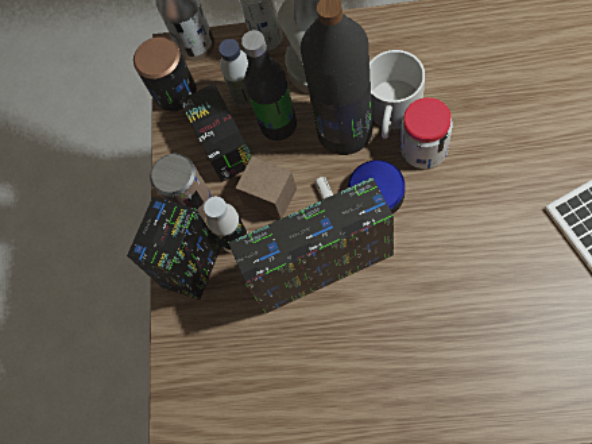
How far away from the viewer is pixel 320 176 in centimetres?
113.0

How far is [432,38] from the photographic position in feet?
3.910

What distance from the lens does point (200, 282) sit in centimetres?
106.0

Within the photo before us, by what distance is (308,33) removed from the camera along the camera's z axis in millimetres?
920

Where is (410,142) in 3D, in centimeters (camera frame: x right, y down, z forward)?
(16.5, -11.4, 104.5)

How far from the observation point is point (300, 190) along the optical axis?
3.692 ft

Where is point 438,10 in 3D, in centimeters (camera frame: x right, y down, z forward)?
(23.7, -35.1, 120.9)

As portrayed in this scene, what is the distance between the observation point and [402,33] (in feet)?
3.944

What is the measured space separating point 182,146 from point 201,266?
0.766 ft

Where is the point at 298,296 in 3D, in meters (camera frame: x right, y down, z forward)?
(0.004, 0.108, 1.053)

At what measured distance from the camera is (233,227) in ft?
3.349

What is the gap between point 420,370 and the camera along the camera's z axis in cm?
100.7

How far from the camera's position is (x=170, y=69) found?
3.619ft

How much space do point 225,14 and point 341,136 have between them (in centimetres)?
141.8
